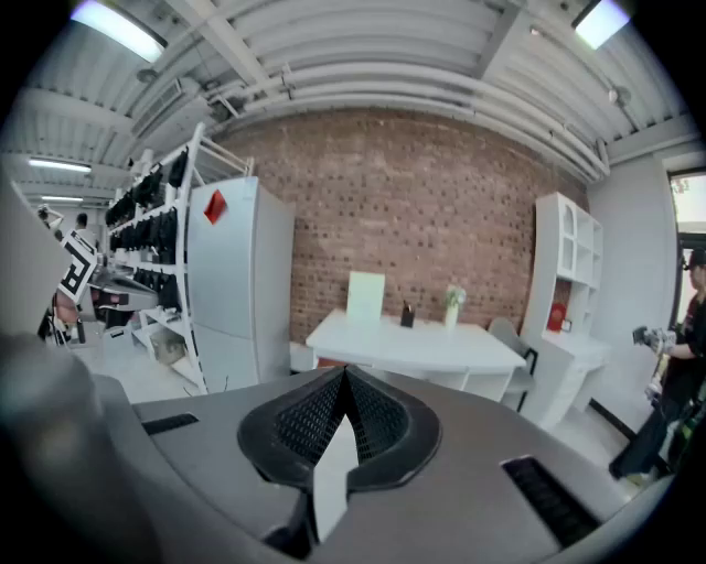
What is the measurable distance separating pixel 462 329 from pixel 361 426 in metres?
1.306

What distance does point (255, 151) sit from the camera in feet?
3.919

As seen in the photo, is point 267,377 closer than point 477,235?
Yes

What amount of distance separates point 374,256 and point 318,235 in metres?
0.470

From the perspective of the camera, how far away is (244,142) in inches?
46.69

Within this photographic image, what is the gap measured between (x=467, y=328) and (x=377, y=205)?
1162mm

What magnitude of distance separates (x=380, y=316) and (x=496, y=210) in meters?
1.310

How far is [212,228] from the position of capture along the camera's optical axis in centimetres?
71.1

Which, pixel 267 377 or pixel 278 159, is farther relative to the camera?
pixel 278 159

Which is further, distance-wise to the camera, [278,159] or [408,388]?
[278,159]

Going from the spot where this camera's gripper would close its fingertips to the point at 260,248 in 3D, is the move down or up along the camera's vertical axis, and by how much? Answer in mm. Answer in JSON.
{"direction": "up", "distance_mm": 242}

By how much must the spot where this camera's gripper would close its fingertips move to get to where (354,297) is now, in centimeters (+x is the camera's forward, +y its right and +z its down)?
(108.5, 3.2, 5.2)

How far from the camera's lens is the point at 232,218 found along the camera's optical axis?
69.8 centimetres

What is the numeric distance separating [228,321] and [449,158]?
6.299 ft

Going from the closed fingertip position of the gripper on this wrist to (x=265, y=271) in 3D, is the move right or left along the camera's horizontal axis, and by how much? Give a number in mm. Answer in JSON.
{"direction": "left", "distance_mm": 489}

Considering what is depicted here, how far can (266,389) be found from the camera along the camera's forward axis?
0.070 m

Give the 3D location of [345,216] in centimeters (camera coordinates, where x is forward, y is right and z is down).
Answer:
(122.2, -4.0, -51.4)

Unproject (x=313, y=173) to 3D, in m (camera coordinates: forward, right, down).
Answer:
(1.185, -0.300, -0.888)

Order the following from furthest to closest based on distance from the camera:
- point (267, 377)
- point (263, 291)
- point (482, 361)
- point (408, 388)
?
point (267, 377)
point (263, 291)
point (482, 361)
point (408, 388)

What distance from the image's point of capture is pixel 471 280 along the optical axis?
46.48 inches

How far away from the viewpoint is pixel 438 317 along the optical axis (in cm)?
126.5

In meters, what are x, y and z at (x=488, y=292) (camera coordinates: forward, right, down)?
(1.176, 1.156, 0.076)

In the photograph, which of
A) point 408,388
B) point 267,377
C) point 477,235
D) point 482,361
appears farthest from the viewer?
point 477,235

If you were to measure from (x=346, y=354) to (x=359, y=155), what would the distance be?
1.390 meters

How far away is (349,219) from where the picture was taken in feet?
4.012

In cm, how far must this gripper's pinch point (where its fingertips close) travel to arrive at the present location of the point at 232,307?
92.6

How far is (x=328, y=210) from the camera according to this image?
1.229 m
